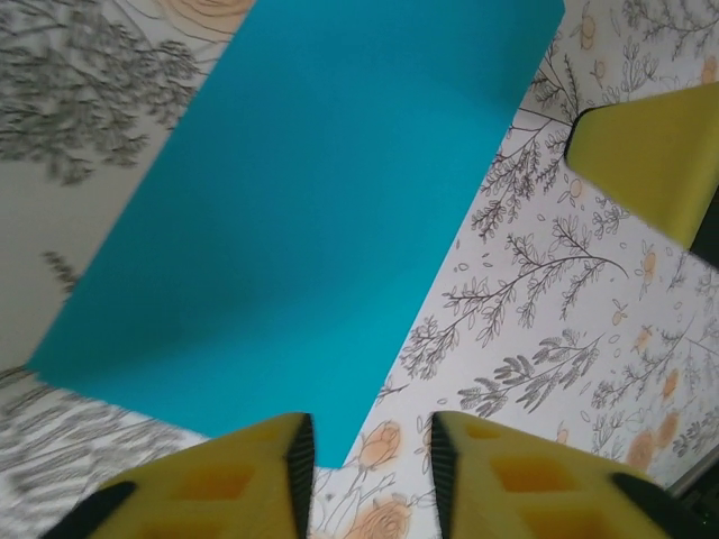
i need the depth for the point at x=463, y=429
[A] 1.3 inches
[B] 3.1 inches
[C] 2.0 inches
B

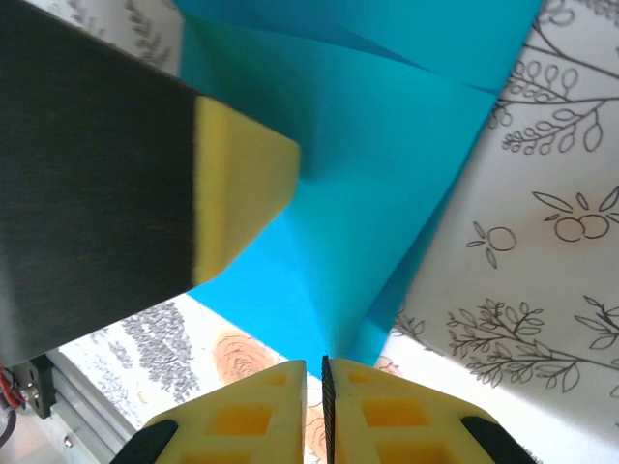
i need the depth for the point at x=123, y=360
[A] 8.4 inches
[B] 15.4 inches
A

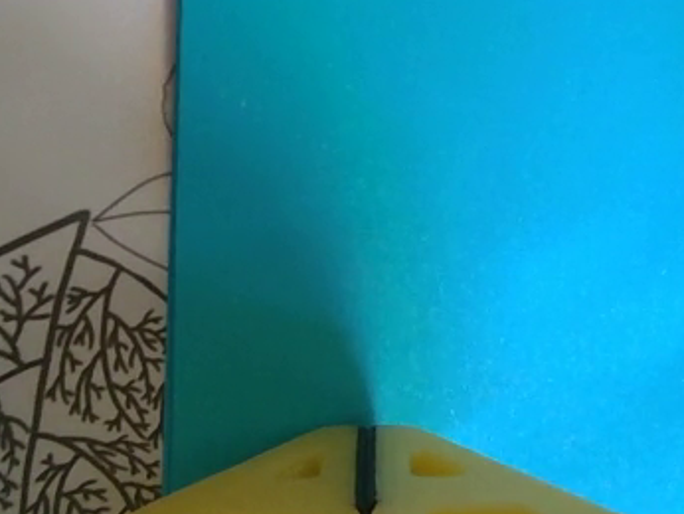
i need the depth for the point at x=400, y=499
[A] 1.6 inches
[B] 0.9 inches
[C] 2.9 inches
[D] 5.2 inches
C

